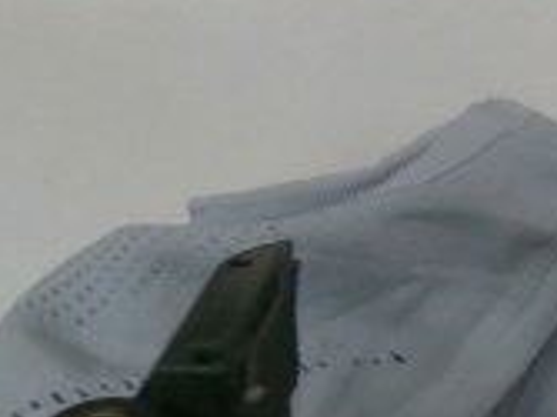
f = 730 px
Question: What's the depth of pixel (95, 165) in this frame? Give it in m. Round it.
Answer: 0.26 m

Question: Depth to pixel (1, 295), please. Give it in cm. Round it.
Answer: 23 cm

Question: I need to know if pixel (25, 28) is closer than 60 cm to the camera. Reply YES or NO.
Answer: YES

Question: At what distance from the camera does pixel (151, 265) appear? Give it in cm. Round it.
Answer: 17 cm

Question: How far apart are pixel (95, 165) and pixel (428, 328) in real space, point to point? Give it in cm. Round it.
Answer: 14 cm

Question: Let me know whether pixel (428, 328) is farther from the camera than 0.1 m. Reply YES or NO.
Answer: YES

